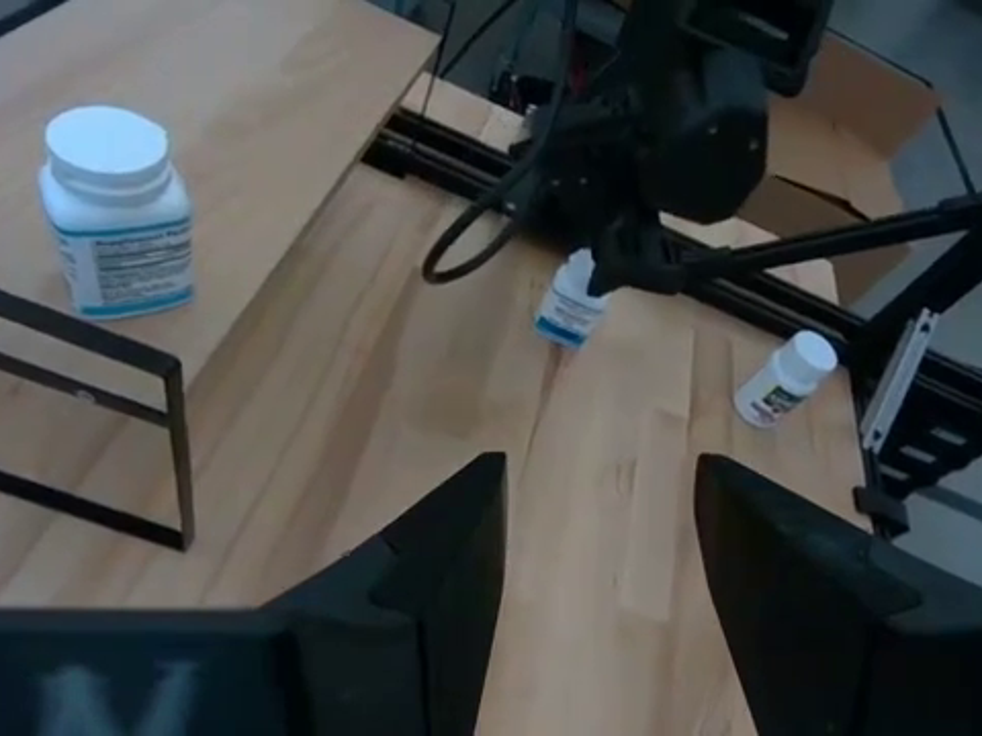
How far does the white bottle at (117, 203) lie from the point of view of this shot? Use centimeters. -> 25.1 centimeters
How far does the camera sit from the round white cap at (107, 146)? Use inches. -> 9.7 inches
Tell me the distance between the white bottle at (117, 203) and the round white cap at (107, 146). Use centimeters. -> 2.1 centimeters
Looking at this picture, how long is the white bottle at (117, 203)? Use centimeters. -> 8.8 centimeters
